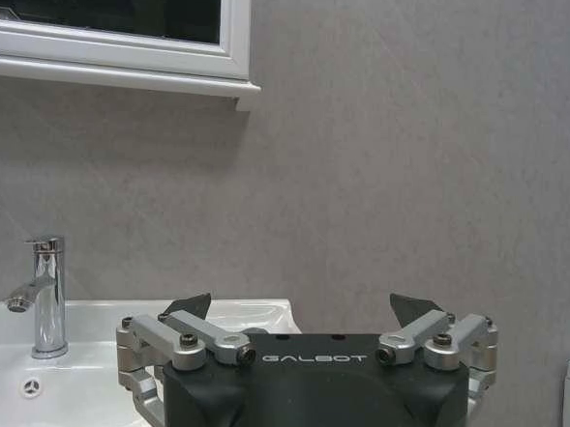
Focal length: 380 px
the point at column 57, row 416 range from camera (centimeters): 53
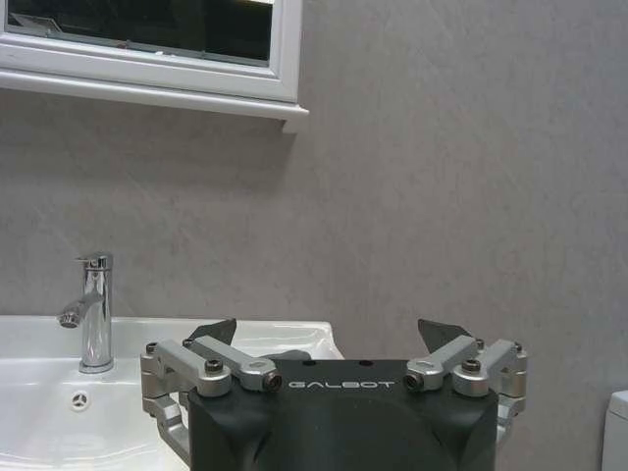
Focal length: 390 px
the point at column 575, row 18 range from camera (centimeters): 84
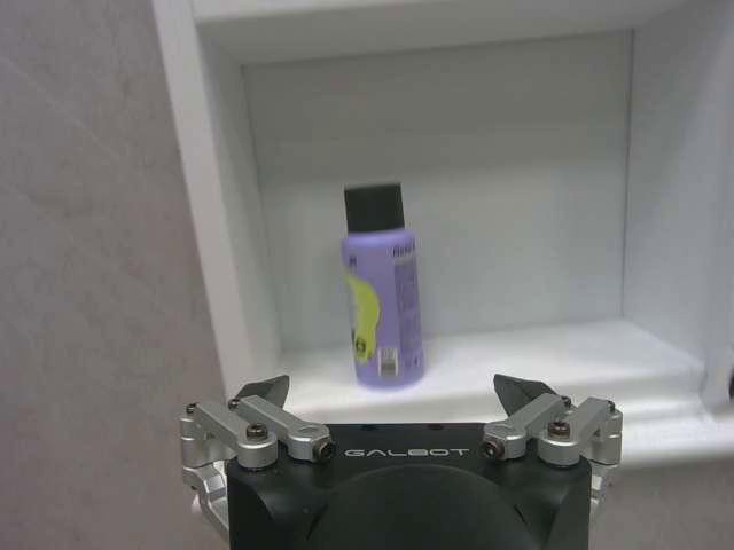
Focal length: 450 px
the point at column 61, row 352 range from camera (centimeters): 35
